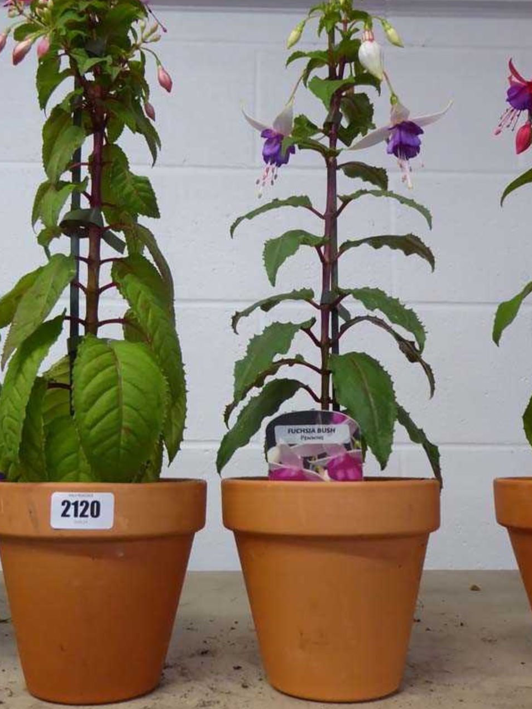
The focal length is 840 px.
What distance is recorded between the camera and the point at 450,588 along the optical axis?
1.33 m

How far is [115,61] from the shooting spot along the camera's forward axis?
82cm

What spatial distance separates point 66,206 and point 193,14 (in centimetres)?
71

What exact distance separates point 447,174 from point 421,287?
23 cm

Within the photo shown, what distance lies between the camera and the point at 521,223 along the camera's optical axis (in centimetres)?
168

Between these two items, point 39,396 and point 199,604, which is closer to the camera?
point 39,396

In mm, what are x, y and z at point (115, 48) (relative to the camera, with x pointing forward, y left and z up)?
(820, 149, 304)

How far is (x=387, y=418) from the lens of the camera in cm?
78

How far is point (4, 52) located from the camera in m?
1.63

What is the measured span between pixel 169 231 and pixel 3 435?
3.10 feet

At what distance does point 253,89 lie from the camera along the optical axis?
168 centimetres

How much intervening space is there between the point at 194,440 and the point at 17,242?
0.52m

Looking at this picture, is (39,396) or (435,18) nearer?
(39,396)

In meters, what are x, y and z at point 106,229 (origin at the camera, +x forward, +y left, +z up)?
(0.84, 0.16, 0.13)

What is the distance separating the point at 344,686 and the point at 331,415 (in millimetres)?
238

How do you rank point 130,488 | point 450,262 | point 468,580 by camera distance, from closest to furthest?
point 130,488, point 468,580, point 450,262

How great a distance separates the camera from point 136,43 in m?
0.81

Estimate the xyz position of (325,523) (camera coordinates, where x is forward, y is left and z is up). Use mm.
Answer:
(739, -51, -146)

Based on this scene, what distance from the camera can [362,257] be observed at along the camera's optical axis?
5.44 ft

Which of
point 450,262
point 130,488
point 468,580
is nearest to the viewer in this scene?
point 130,488

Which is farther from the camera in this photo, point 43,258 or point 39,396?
point 43,258

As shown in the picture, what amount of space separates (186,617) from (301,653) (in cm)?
38

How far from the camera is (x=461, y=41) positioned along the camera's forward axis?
1.72 meters
